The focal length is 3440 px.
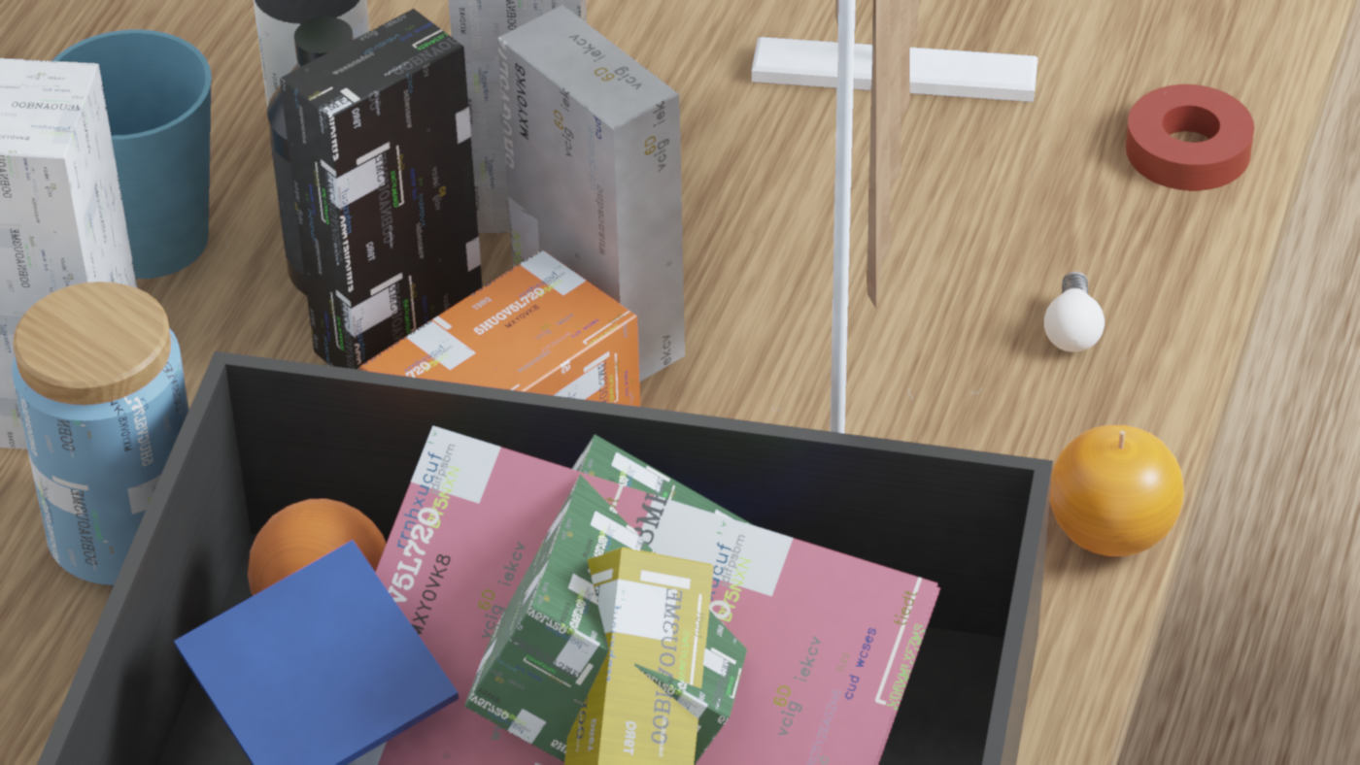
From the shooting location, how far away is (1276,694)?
2.447 m

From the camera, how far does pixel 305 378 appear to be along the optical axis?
63.94 inches

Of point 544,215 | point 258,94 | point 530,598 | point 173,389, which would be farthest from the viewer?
point 258,94

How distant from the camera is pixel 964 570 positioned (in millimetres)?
1626

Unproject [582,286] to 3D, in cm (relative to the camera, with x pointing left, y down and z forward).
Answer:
(4.9, -4.8, 172.6)

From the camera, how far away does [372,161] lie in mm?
1693

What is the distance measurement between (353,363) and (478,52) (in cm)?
17.4

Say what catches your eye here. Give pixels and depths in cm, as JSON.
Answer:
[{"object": "jar", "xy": [97, 416], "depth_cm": 160.3}]

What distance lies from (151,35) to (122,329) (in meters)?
0.264

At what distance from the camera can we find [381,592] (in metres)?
1.530

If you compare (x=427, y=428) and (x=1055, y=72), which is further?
(x=1055, y=72)

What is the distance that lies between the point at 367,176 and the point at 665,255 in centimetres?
15.8

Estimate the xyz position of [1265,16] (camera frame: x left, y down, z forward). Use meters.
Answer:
(-0.340, -0.213, 1.997)

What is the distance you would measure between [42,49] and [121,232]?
0.300 meters

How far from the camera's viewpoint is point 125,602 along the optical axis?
1523 mm

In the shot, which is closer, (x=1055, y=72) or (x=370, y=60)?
(x=370, y=60)

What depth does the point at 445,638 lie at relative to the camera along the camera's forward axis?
5.045 feet

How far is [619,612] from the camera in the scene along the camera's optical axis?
146.0cm
